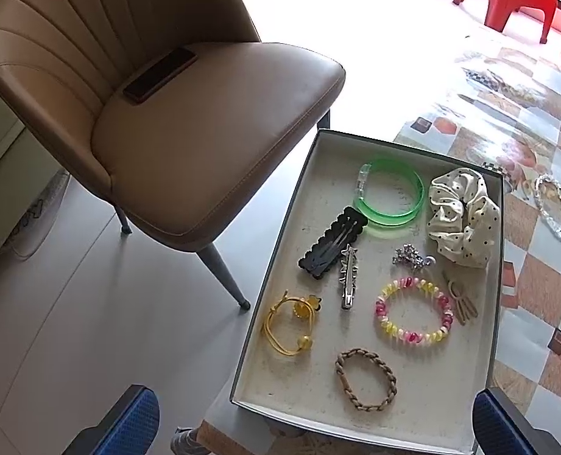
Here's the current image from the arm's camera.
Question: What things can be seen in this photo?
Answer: There is a brown chair with a dark flat object on its seat, a tray holding a green bangle, a scrunchie, hair clips, a beaded bracelet, a braided brown band and a yellow band, part of a red stool or chair, a tiled floor, and the gripper's fingers.

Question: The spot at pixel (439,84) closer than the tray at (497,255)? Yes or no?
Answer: No.

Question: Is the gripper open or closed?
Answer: It is open.

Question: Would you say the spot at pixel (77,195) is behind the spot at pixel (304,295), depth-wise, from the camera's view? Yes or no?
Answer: Yes.

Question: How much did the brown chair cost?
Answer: The photo can't tell us what the chair cost.

